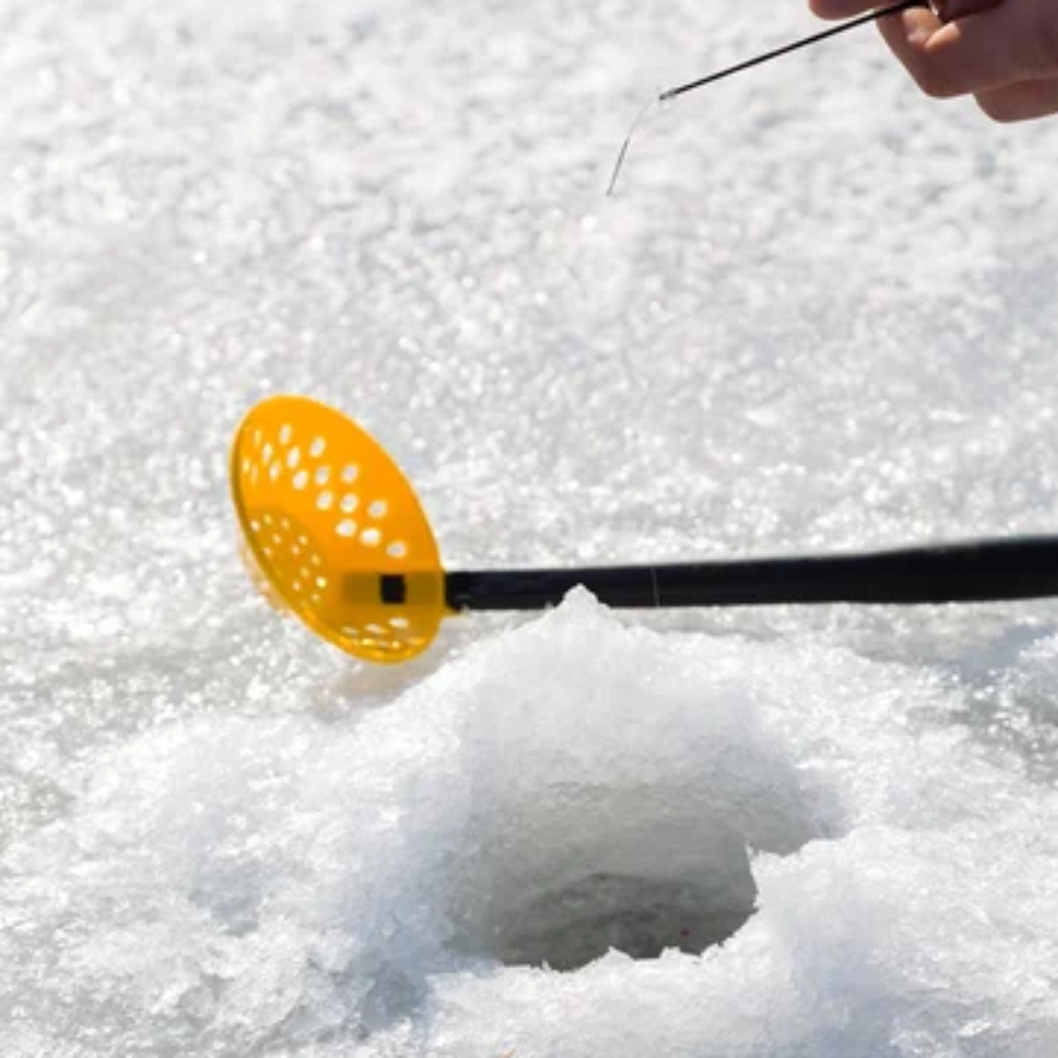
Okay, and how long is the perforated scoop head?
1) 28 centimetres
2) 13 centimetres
2) 13 centimetres
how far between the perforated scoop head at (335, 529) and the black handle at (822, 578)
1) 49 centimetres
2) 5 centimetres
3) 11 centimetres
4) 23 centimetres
4) 23 centimetres
